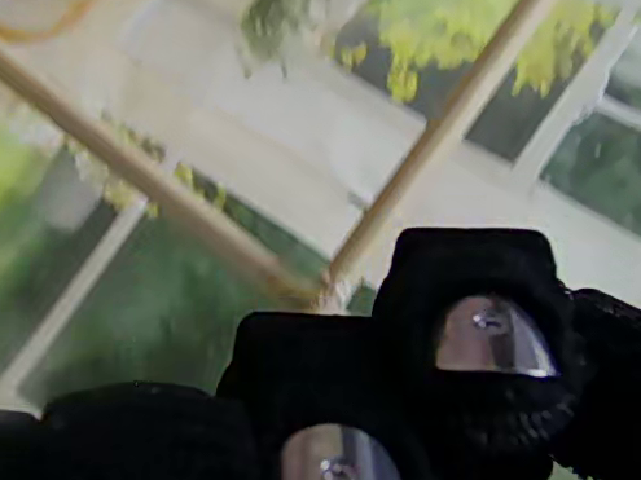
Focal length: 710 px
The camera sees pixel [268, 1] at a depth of 57.8 cm.
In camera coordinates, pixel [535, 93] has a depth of 56.5 cm.
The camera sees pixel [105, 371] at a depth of 50.4 cm.
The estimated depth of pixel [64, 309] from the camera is 51.7 cm.
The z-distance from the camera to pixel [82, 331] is 51.3 cm.
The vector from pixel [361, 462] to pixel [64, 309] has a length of 49.4 cm.
